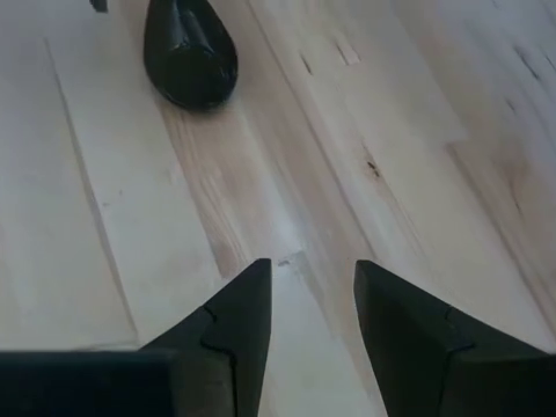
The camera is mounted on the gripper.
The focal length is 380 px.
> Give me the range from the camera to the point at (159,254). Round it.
About 18 centimeters.
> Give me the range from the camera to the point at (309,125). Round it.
About 22 centimeters.
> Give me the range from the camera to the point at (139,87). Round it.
About 21 centimeters.
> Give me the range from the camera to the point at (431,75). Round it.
About 25 centimeters.
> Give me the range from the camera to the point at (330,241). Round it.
About 20 centimeters.
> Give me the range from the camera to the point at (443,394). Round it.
About 6 centimeters.
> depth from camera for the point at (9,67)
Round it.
About 20 centimeters.
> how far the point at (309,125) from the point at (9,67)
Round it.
About 17 centimeters.
